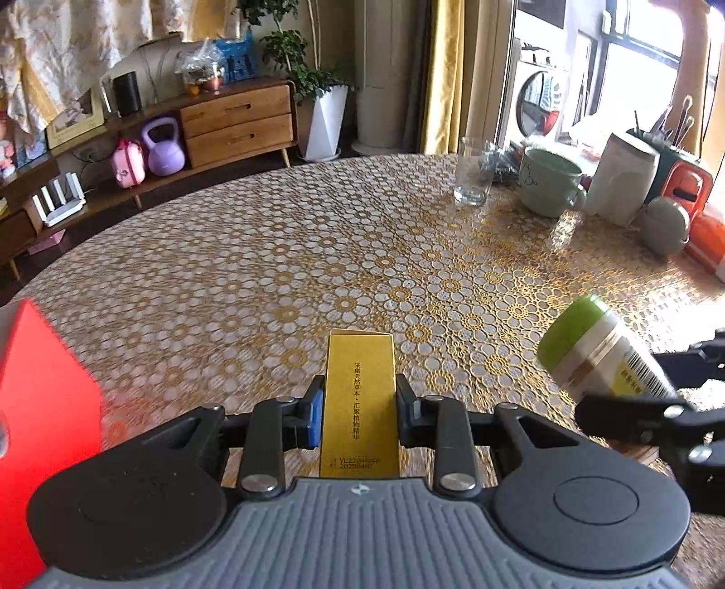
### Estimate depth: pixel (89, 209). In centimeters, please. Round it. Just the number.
116

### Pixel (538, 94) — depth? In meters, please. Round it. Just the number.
1.60

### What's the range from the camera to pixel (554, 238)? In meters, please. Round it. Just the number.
0.37

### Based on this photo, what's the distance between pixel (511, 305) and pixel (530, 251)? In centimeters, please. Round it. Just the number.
10

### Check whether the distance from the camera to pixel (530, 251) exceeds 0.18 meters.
Yes

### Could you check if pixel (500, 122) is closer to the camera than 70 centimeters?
No

